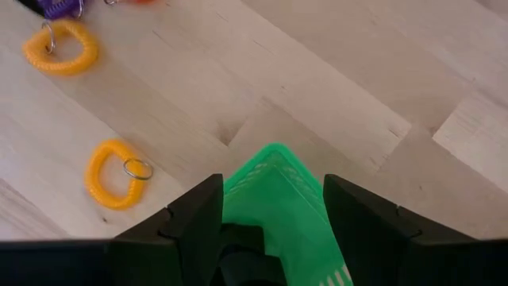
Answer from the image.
Input: Along the gripper's axis, how far is the green tray at [272, 189] ahead of the jaws? Measure in meters.
Output: about 0.073 meters
Input: To point directly at the green tray at [272, 189], which way does the arm need to shift in the wrist camera view, upward or downward?
Output: down
